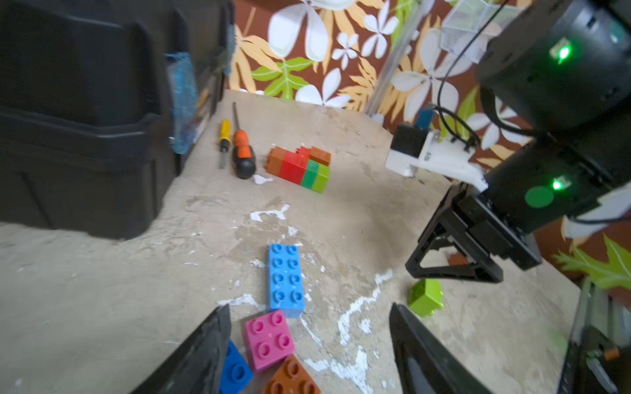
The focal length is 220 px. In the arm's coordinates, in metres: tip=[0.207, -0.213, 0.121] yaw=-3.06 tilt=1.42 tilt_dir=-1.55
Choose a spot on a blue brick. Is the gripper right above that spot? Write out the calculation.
Blue brick: pixel (286, 297)
Spot straight below the gripper: (265, 386)
Offset right in the picture ≈ 0.008 m
Offset up in the picture ≈ 0.060 m
Picture right, in the arm's axes = (cos(yaw), sin(yaw)) = (cos(-3.06), sin(-3.06)) = (-0.997, -0.082)
Picture up, in the arm's axes = (-sin(yaw), cos(yaw)) = (0.082, -0.997)
Move = offset right × picture right + offset up × picture up = 0.008 × (-0.997, -0.082) + 0.060 × (0.082, -0.997) = (-0.003, -0.060) m
Goal = tip + move = (0.207, -0.213) + (-0.003, -0.060) = (0.204, -0.273) m
Distance to move = √((-0.003)² + (-0.060)²) = 0.060 m
Lined up (within 0.02 m)? 0.060 ≥ 0.02, so no
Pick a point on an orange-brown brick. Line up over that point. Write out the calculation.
Orange-brown brick: pixel (292, 379)
Spot straight below the gripper: (265, 386)
Offset right in the picture ≈ 0.019 m
Offset up in the picture ≈ 0.006 m
Picture right, in the arm's axes = (cos(yaw), sin(yaw)) = (cos(-3.06), sin(-3.06)) = (-0.997, -0.082)
Picture up, in the arm's axes = (-sin(yaw), cos(yaw)) = (0.082, -0.997)
Move = offset right × picture right + offset up × picture up = 0.019 × (-0.997, -0.082) + 0.006 × (0.082, -0.997) = (-0.018, -0.008) m
Goal = tip + move = (0.207, -0.213) + (-0.018, -0.008) = (0.189, -0.221) m
Distance to move = √((-0.018)² + (-0.008)²) = 0.01970 m
Lined up already (within 0.02 m)? 0.01970 < 0.02, so yes
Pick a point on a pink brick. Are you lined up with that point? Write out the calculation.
Pink brick: pixel (270, 342)
Spot straight below the gripper: (265, 386)
Offset right in the picture ≈ 0.000 m
Offset up in the picture ≈ 0.026 m
Picture right, in the arm's axes = (cos(yaw), sin(yaw)) = (cos(-3.06), sin(-3.06)) = (-0.997, -0.082)
Picture up, in the arm's axes = (-sin(yaw), cos(yaw)) = (0.082, -0.997)
Move = offset right × picture right + offset up × picture up = 0.000 × (-0.997, -0.082) + 0.026 × (0.082, -0.997) = (0.002, -0.026) m
Goal = tip + move = (0.207, -0.213) + (0.002, -0.026) = (0.209, -0.239) m
Distance to move = √(0.002² + (-0.026)²) = 0.026 m
Lined up (within 0.02 m)? 0.026 ≥ 0.02, so no
